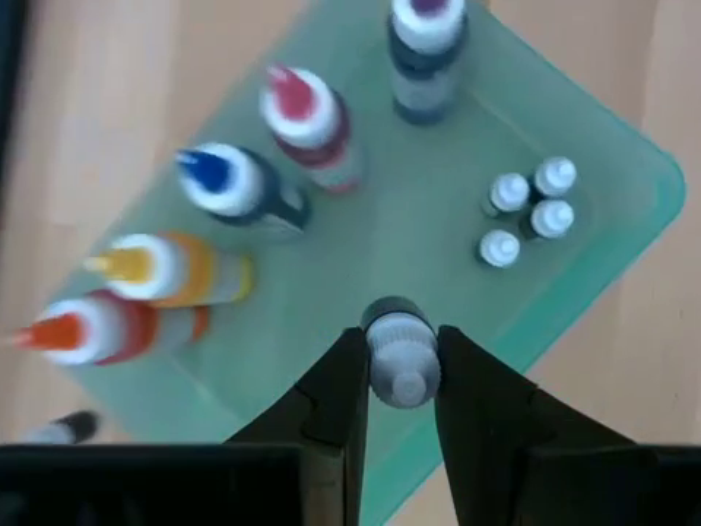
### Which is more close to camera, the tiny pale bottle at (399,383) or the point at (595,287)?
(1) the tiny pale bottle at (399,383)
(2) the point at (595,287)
1

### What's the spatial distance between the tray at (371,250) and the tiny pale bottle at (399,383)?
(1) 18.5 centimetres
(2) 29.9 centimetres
1

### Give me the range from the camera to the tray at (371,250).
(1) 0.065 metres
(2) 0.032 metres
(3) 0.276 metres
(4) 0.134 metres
3

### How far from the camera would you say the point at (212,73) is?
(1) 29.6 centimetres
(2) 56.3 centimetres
1

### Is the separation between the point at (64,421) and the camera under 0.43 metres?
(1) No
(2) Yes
2

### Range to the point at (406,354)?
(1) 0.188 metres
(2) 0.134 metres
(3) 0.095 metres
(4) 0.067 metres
3

